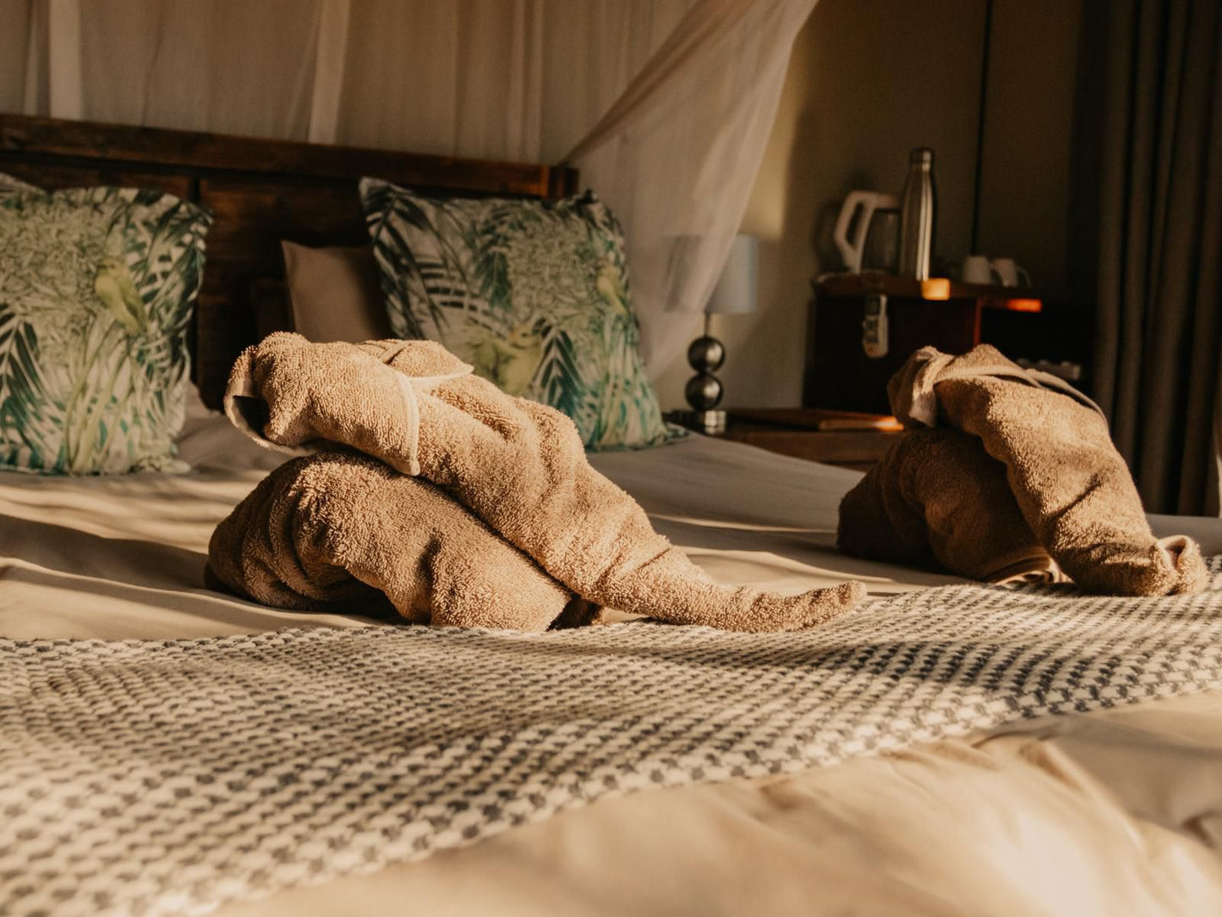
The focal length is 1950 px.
sensor-to-green leaf patterned cushion at (522, 301) distance (meters) ... 2.94
spatial distance the table lamp at (708, 345) to the green leaf patterned cushion at (522, 301) (meters) ... 0.78
the stainless steel water bottle at (917, 216) camera range (meters) ... 3.84
depth margin the table lamp at (708, 345) over the spot at pixel (489, 304) (meters) ... 0.73
depth reading for the bedside table at (810, 434) (meters) ... 3.41
the spot at pixel (746, 775) / the stainless steel water bottle at (917, 216) distance (meters) ... 2.34
